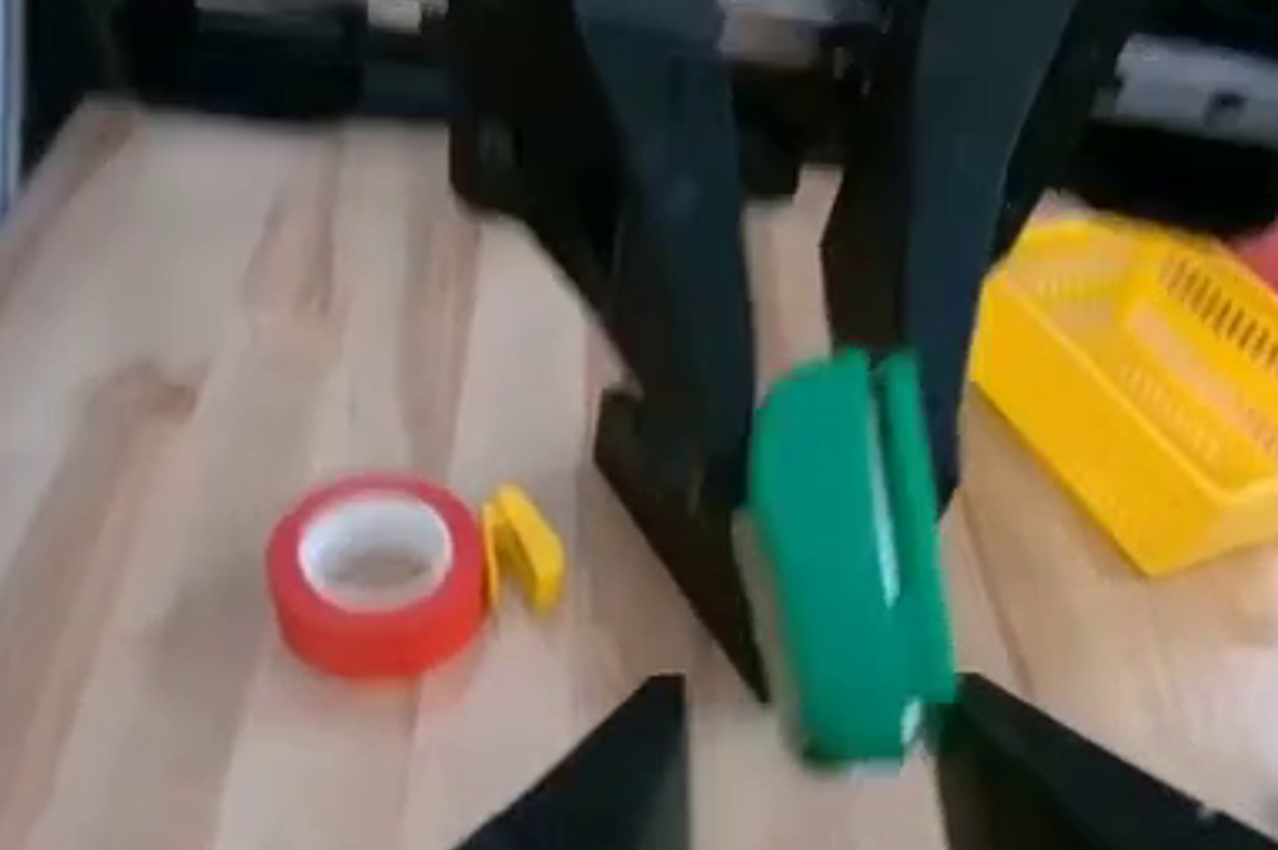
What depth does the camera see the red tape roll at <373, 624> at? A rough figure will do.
Approximately 30 cm.
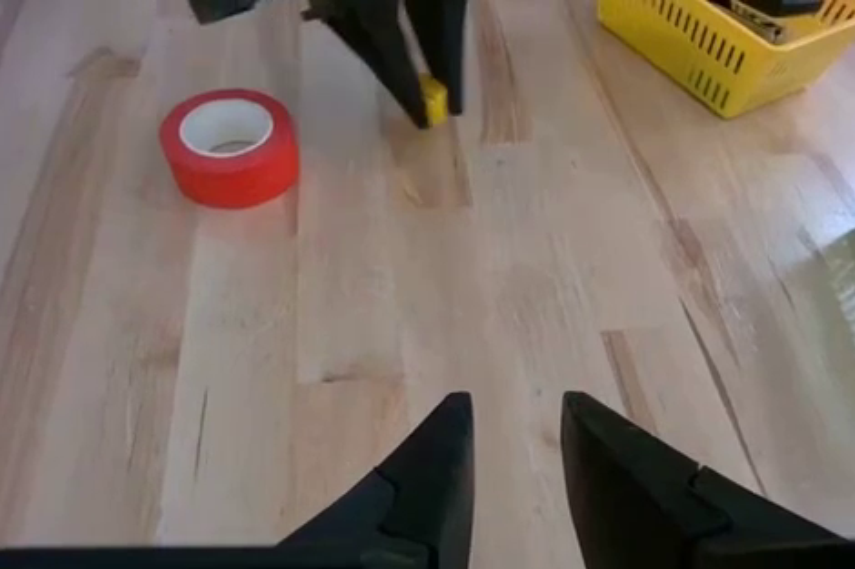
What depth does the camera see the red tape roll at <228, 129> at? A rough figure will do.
Approximately 30 cm.
